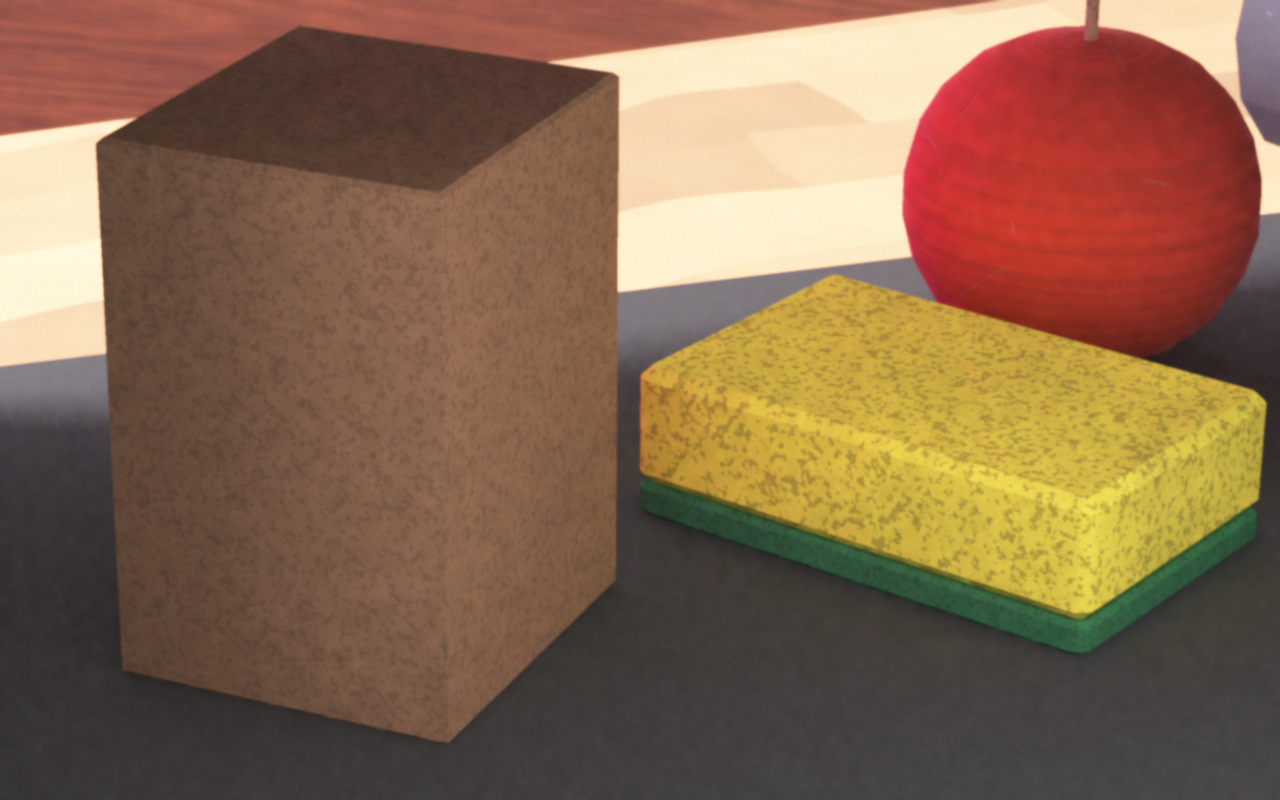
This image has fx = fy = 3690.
1. How much more distant from the viewpoint is the spot at pixel x=1262, y=128 than the sponge at x=953, y=459?
1) 10.2 inches 2) 16.9 inches
2) 16.9 inches
2. Which of these is closer to the viewer: the spot at pixel x=854, y=344 or the spot at pixel x=1266, y=83?
1) the spot at pixel x=1266, y=83 2) the spot at pixel x=854, y=344
2) the spot at pixel x=854, y=344
3. Estimate how far from the lens the box at x=362, y=374 is.
1) 21.3 inches 2) 32.1 inches
1) 21.3 inches
4. I need the actual distance from the sponge at x=953, y=459 to the box at x=362, y=374, not the on-screen one.
1) 4.2 inches 2) 16.8 inches 3) 8.4 inches
1) 4.2 inches
5. depth from camera for the spot at pixel x=233, y=768
1) 10.5 inches 2) 21.8 inches 3) 15.1 inches 4) 31.4 inches
2) 21.8 inches
6. i need the depth for the spot at pixel x=1078, y=523
1) 15.1 inches 2) 22.8 inches
2) 22.8 inches
